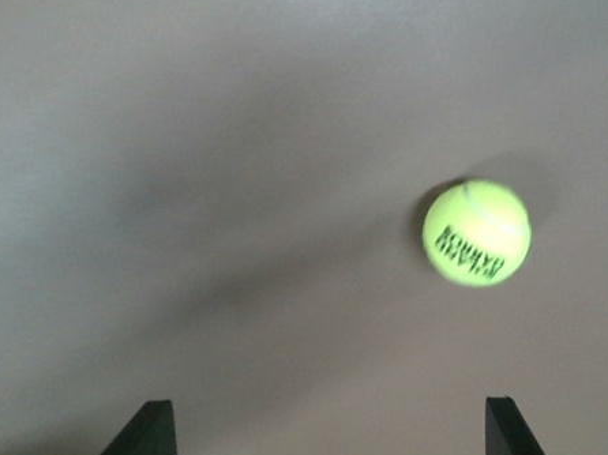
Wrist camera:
Compared with the jaws, is the yellow-green tennis ball on the left or the right?
Answer:
Right
Tell me how much farther the gripper must advance to line up with the yellow-green tennis ball. Give it in m.
Answer:
0.159m
If I want the jaws centered on the yellow-green tennis ball vertically in the wrist view, how far up or down do I go? Give it in m.
Answer:
Up: 0.037m
